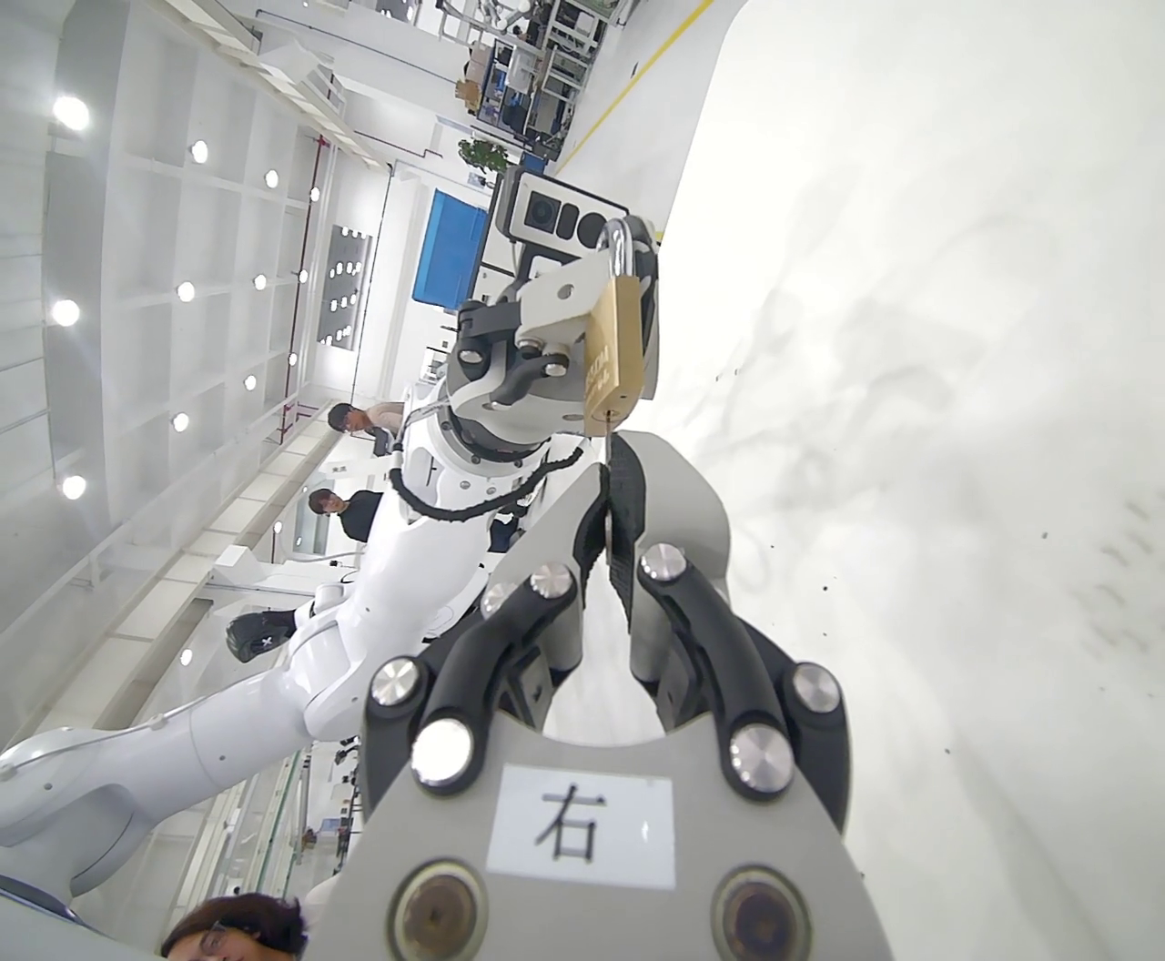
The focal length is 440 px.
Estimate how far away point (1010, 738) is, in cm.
13.9
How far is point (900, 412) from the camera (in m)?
0.199
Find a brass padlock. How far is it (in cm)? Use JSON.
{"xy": [612, 391], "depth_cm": 11.5}
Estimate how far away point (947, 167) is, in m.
0.191
